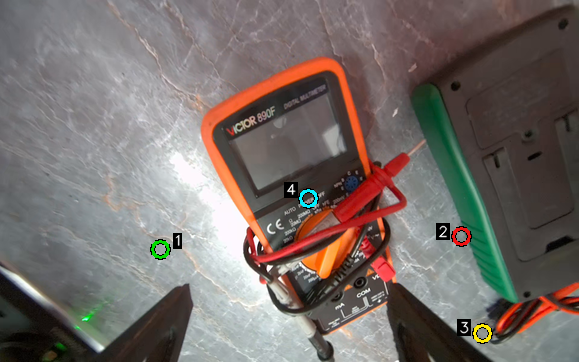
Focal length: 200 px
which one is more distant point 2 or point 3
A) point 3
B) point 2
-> A) point 3
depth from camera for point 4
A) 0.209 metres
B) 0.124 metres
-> B) 0.124 metres
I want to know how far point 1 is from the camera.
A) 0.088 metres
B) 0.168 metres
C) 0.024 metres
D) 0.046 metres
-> B) 0.168 metres
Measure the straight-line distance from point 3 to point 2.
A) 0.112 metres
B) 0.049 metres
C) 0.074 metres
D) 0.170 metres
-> A) 0.112 metres
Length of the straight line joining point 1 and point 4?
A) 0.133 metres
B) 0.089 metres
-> A) 0.133 metres
